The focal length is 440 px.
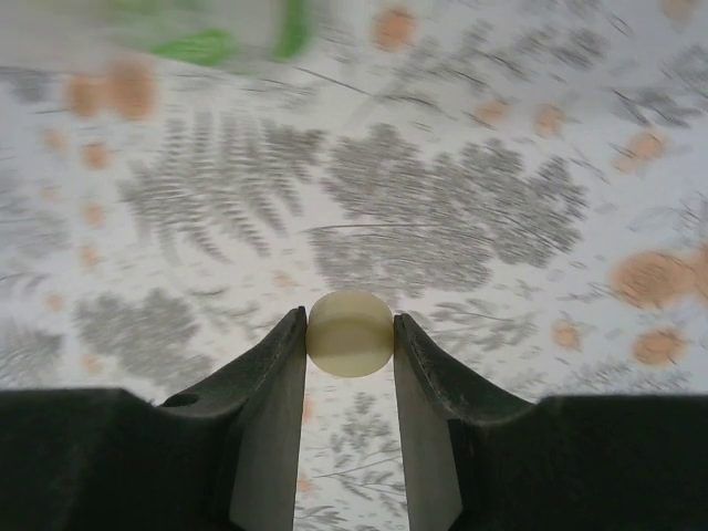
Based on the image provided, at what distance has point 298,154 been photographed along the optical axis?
261 mm

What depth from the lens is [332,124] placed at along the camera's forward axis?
0.250m

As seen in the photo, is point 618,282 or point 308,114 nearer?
point 618,282

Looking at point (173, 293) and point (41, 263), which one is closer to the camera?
point (173, 293)

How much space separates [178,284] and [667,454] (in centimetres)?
31.9

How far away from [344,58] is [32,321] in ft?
1.120

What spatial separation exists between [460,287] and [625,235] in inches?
3.49

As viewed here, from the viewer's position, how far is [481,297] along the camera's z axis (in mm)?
252

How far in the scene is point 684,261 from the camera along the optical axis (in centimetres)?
21.7

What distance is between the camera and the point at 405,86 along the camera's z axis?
0.765 ft

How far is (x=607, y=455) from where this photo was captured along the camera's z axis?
3.2 centimetres

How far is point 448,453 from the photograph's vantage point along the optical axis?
0.063m

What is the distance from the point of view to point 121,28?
271 mm

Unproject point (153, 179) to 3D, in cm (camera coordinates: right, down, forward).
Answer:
(-13.8, -5.7, 29.5)

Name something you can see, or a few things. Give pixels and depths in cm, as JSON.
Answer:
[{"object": "floral table", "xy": [476, 211], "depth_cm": 24.0}, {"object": "green bottle", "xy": [205, 42], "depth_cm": 16.9}]

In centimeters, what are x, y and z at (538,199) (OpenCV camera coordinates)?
(9.6, -3.4, 22.9)

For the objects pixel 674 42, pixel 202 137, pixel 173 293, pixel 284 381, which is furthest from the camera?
pixel 173 293

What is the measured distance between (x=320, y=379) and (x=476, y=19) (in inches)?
9.24
